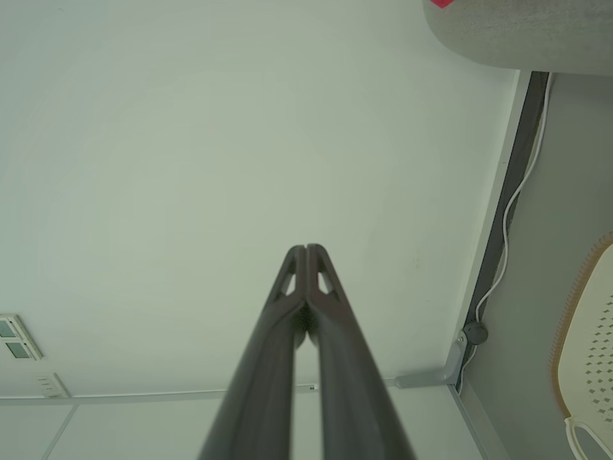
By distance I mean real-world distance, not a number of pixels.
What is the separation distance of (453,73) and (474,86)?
0.155 ft

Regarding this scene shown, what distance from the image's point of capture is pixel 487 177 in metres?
0.647

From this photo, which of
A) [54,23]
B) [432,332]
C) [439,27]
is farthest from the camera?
[432,332]

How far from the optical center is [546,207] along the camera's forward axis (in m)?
0.585

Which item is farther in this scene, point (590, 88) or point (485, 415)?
point (485, 415)

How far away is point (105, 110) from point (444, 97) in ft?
1.986

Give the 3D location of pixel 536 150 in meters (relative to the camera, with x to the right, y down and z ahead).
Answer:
(0.433, -0.149, 0.594)

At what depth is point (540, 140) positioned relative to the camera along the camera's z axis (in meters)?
0.581

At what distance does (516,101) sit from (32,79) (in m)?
0.848

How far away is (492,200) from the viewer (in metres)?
0.662

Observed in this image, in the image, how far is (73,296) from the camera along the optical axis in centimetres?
72.4

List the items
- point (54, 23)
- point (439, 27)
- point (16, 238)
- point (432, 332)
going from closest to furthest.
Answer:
point (439, 27)
point (54, 23)
point (16, 238)
point (432, 332)

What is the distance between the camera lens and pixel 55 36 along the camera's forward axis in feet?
1.565

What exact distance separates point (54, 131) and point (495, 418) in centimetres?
115.4

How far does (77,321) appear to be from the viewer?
2.493 feet

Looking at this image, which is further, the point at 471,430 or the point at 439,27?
the point at 471,430

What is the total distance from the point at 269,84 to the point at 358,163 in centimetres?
22.0

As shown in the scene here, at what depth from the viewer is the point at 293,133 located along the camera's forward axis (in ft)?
1.916

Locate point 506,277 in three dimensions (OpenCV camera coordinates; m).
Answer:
(0.448, 0.107, 0.713)

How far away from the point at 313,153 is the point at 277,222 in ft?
0.532

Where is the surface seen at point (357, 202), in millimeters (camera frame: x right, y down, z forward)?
(108, -56, 660)

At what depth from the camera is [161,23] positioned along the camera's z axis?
0.482 metres

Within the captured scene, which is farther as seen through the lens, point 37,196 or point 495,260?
point 495,260
